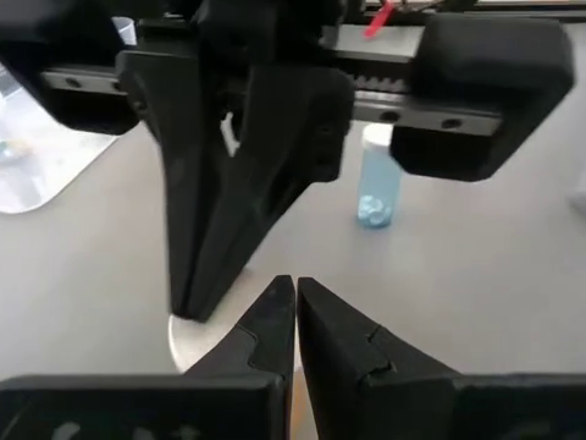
Input: Which is farther from the spot the photo was taken from, the surface at 42,237 or the surface at 294,115?
Output: The surface at 42,237.
Input: How far does the surface at 329,192 lie from the point of view of this shot? [inches] Roughly is fine. Spell it out.
Output: Eleven inches.
Input: Camera distance of the surface at 205,290? [inches] Roughly is fine. Spell it out.
Output: Four inches.
Input: Less than 2 inches between the lens and the surface at 304,86?
Output: No.
